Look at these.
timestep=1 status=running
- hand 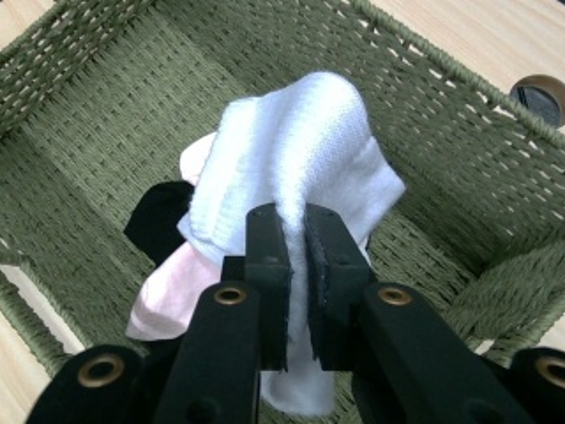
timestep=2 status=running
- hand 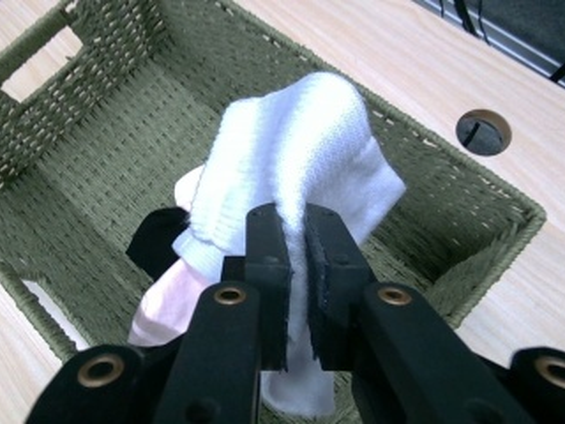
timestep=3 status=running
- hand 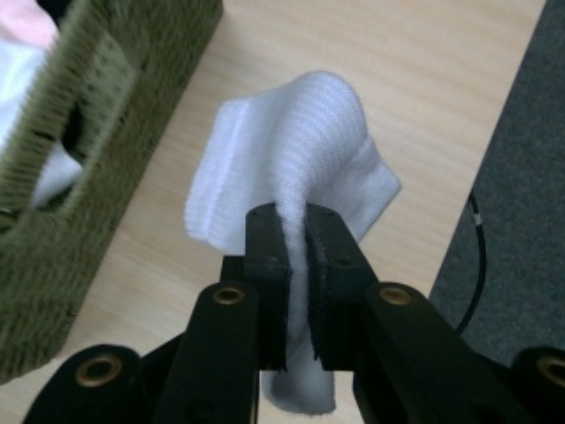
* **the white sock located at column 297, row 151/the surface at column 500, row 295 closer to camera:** the white sock located at column 297, row 151
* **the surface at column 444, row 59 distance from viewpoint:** 26 centimeters
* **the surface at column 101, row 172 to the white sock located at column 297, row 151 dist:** 12 centimeters
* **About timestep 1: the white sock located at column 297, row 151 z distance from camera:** 12 centimeters
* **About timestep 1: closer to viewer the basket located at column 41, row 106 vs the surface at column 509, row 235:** the surface at column 509, row 235
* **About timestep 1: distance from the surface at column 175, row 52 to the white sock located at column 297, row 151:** 28 centimeters
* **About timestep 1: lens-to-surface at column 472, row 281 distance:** 29 centimeters
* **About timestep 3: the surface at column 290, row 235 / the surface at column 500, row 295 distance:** 93 centimeters
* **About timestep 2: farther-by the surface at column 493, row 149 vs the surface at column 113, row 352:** 32 centimeters
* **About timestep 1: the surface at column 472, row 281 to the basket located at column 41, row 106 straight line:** 39 centimeters
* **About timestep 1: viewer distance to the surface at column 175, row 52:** 34 centimeters
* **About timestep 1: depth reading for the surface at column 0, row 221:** 26 centimeters
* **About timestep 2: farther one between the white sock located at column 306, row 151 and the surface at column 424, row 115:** the surface at column 424, row 115
